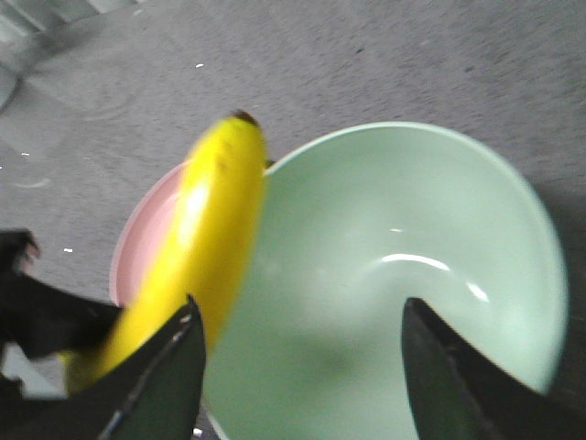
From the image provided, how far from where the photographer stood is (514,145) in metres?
0.319

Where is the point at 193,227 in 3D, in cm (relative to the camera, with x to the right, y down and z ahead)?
(-4.2, 0.7, 18.4)

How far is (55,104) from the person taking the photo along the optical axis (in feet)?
2.937

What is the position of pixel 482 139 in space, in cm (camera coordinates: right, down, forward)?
(13.8, -5.2, 33.5)

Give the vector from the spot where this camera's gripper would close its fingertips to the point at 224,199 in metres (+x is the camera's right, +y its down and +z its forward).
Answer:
(-0.031, -0.036, 0.069)

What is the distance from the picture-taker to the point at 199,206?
0.608 feet

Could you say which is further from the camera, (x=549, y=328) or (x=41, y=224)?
(x=41, y=224)

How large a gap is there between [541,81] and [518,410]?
1.079ft

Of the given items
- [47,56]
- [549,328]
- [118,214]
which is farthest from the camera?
[47,56]

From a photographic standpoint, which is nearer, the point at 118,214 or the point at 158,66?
the point at 118,214

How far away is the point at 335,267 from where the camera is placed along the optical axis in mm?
318

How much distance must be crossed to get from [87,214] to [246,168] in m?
0.482

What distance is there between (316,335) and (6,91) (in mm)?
1093

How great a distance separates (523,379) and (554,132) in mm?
194

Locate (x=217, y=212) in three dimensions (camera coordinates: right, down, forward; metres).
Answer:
(-0.033, 0.001, 0.185)

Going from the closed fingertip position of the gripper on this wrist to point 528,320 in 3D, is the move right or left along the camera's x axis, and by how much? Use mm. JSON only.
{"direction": "right", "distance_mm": 100}

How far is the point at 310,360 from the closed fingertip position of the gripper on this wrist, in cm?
18.9

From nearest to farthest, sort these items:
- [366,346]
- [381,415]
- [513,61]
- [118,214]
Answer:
[381,415] < [366,346] < [513,61] < [118,214]

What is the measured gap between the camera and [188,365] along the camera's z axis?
100mm

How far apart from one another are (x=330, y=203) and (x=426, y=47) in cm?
21.0

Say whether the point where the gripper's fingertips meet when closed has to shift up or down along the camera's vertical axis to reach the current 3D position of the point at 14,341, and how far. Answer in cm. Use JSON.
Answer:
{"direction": "down", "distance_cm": 3.0}

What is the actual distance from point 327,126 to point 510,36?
17.0cm

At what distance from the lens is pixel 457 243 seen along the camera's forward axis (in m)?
0.266

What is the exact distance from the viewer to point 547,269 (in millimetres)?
181

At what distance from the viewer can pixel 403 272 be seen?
30.0 cm

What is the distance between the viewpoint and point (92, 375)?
196 millimetres

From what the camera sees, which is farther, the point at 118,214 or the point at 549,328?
the point at 118,214
